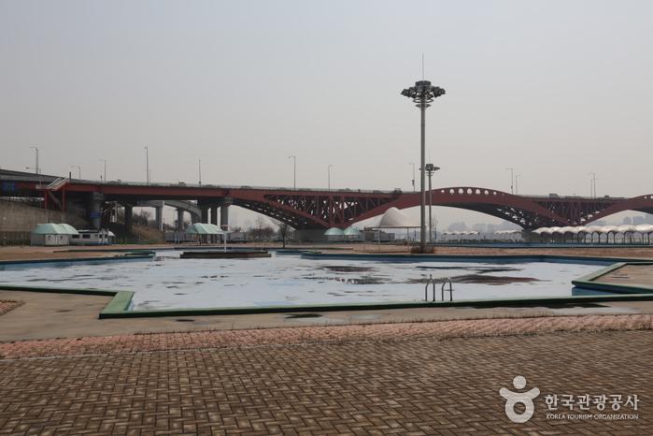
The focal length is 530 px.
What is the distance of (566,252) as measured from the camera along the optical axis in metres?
43.0

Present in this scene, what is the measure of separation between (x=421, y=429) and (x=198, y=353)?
4005 mm

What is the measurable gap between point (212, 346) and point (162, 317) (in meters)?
3.78

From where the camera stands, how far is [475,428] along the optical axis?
463 centimetres

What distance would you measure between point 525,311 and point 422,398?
735 centimetres

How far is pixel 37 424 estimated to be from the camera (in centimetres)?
471

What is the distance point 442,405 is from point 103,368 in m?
4.21

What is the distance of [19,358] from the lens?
23.5 ft

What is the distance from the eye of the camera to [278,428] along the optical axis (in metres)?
4.63

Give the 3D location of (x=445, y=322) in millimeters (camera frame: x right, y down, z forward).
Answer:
(2332, 2048, 10438)

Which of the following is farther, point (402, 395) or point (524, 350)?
point (524, 350)

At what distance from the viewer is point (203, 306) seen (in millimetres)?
15398

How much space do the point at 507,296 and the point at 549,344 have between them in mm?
9673

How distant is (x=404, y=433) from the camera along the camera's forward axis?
450 centimetres

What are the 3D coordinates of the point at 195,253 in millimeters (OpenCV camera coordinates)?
(-11338, 3037, 46031)

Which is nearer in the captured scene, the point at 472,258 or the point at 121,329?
the point at 121,329

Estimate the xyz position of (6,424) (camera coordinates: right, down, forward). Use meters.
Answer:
(-2.84, 1.82, 4.70)

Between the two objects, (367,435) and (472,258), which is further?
(472,258)

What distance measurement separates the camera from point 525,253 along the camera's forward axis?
47.8m

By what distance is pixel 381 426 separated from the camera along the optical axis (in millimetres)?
4703

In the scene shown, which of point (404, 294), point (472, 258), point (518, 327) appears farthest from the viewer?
point (472, 258)

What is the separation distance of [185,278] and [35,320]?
14.2 m

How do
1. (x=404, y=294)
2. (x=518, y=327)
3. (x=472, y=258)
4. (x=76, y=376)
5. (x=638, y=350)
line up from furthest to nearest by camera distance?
(x=472, y=258) → (x=404, y=294) → (x=518, y=327) → (x=638, y=350) → (x=76, y=376)
